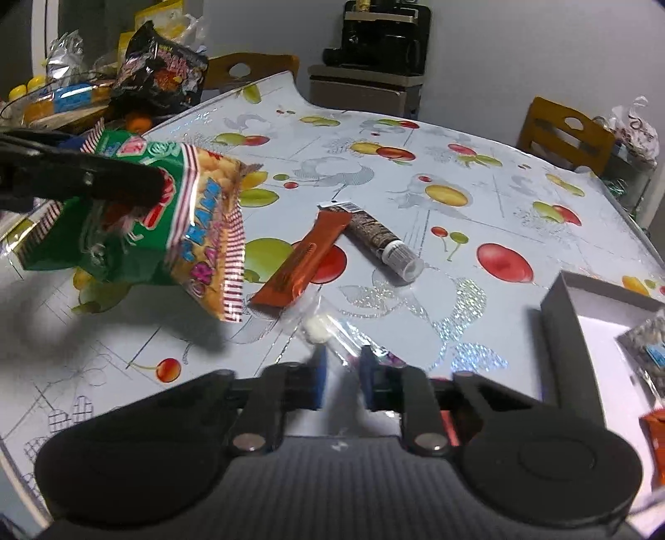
Question: Tell me how far into the scene the dark tube at (378, 241) sits, measured from the camera.
Answer: 9.3 inches

Question: Give the depth of pixel (216, 502) relative to the camera.
Answer: 1.5 inches

Question: Say which is more distant from the camera: pixel (206, 393) or the black snack bag at (162, 75).
Answer: The black snack bag at (162, 75)

Question: From this vantage point, how far off is the orange snack bar at (304, 260)?
Answer: 8.8 inches

